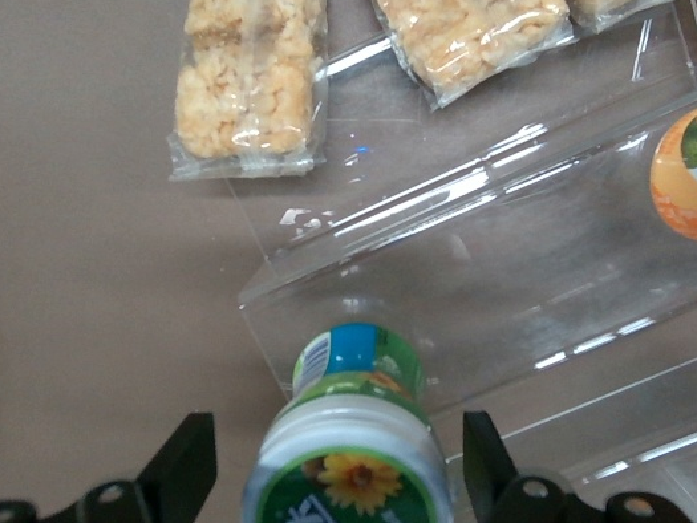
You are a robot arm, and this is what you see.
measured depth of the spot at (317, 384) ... 0.153 m
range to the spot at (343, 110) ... 0.273 m
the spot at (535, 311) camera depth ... 0.288 m
